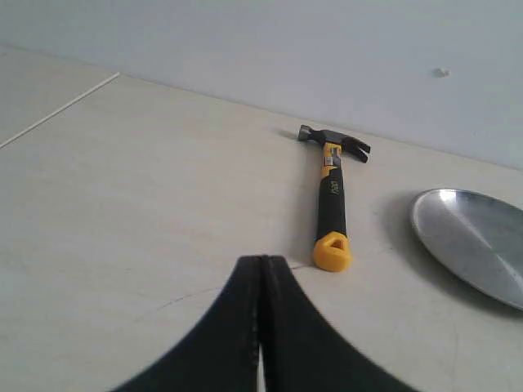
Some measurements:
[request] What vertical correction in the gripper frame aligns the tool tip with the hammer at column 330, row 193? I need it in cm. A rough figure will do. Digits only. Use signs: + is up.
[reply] -11
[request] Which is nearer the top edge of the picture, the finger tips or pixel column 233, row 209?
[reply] pixel column 233, row 209
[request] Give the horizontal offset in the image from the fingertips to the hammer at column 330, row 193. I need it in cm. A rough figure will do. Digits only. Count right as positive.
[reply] +8
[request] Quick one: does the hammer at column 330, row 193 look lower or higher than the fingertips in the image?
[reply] higher
